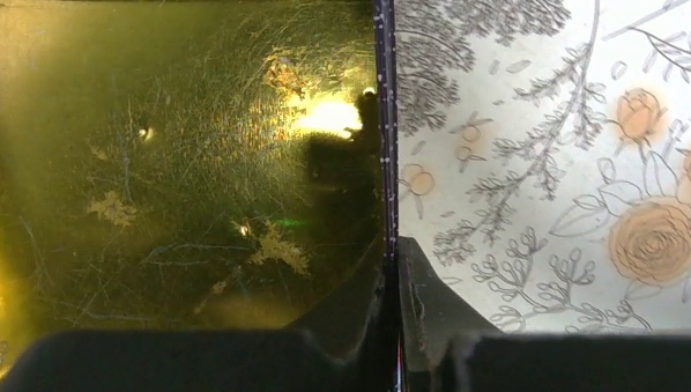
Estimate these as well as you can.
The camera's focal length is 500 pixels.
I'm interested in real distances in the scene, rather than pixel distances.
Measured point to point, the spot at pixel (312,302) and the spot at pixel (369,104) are 7 centimeters apart.
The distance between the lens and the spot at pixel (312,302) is 18 centimeters.
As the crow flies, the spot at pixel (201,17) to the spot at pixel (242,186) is 5 centimeters.
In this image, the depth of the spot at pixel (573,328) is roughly 22 centimeters.
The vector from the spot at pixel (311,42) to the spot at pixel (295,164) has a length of 4 centimeters.
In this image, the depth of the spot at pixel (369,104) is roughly 16 centimeters.
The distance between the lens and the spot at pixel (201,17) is 16 centimeters.
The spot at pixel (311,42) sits 15 centimeters from the camera.
